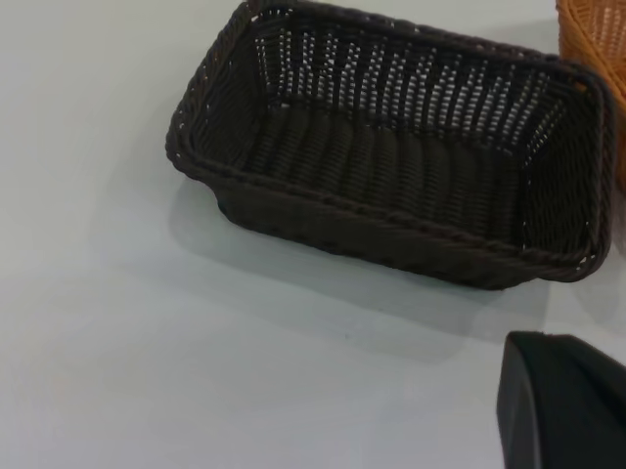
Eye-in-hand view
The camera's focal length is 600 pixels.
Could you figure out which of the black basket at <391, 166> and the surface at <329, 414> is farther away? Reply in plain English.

Of the black basket at <391, 166> and the surface at <329, 414>, the more distant from the viewpoint is the black basket at <391, 166>.

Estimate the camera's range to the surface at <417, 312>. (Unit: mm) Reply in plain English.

The surface at <417, 312> has a depth from the camera of 473 mm.

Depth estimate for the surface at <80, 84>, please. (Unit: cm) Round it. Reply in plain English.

The distance between the lens and the surface at <80, 84> is 57 cm.

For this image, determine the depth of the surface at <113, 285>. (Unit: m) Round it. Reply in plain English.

Relative to the camera, the surface at <113, 285> sits at a depth of 0.46 m.

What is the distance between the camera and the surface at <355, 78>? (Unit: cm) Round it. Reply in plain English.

The surface at <355, 78> is at a depth of 53 cm.

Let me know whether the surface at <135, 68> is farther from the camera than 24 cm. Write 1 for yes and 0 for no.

1

